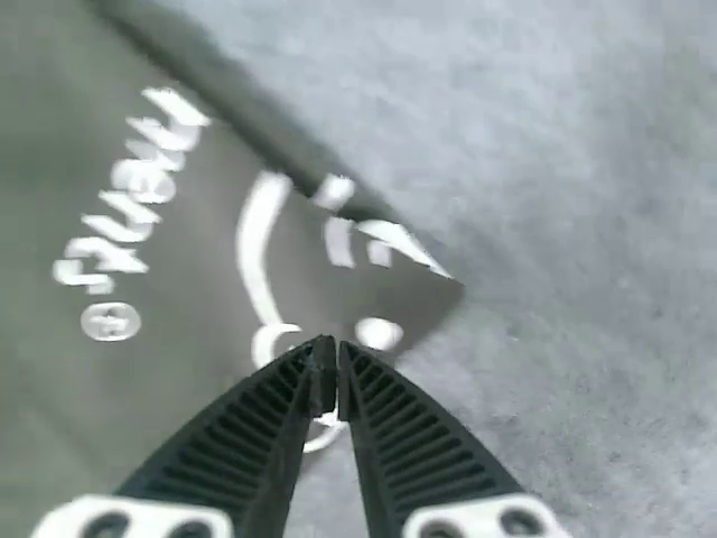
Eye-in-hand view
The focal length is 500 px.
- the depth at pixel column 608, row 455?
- 194 millimetres
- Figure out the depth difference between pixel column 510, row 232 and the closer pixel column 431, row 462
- 78 millimetres
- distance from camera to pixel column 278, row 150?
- 153 millimetres
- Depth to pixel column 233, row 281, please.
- 164 millimetres
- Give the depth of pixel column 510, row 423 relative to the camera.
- 187 millimetres
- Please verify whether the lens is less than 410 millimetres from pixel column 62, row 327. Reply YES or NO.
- YES
